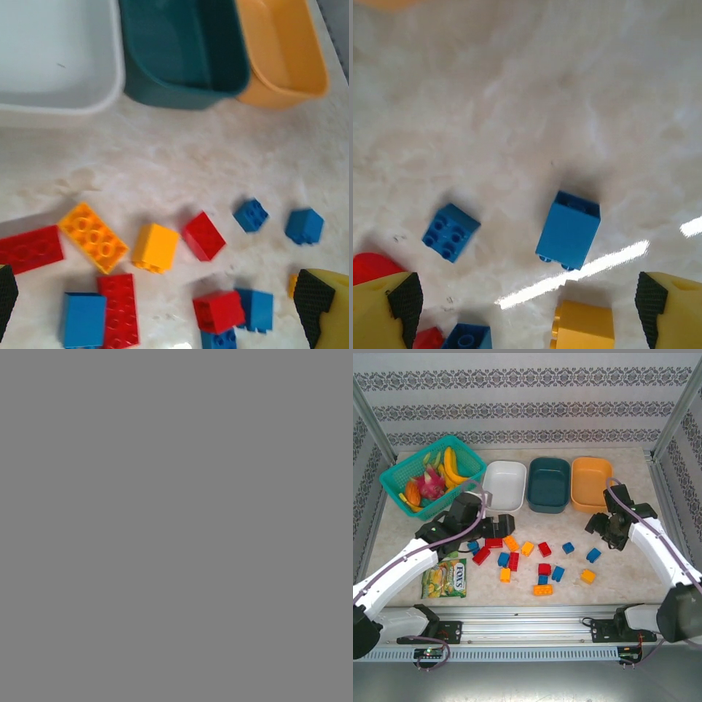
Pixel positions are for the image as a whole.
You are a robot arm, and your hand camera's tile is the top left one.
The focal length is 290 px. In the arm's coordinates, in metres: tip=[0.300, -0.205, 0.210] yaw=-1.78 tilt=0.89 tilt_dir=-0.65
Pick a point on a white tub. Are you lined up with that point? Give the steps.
White tub: at (19, 65)
Where the gripper would land if it went straight down: (55, 274)
Error right in the picture ≈ -0.060 m
Error up in the picture ≈ 0.204 m
Picture right, in the arm's axes = (cos(yaw), sin(yaw)) = (cos(-1.78), sin(-1.78)) = (-0.208, -0.978)
Picture up, in the arm's axes = (-sin(yaw), cos(yaw)) = (0.978, -0.208)
Move = error right × picture right + error up × picture up = -0.060 × (-0.208, -0.978) + 0.204 × (0.978, -0.208) = (0.212, 0.016) m
Goal = tip + move = (0.300, -0.205) + (0.212, 0.016) = (0.512, -0.189) m
Length of the move = √(0.212² + 0.016²) = 0.213 m
Lined up (within 0.02 m)? 0.213 ≥ 0.02, so no
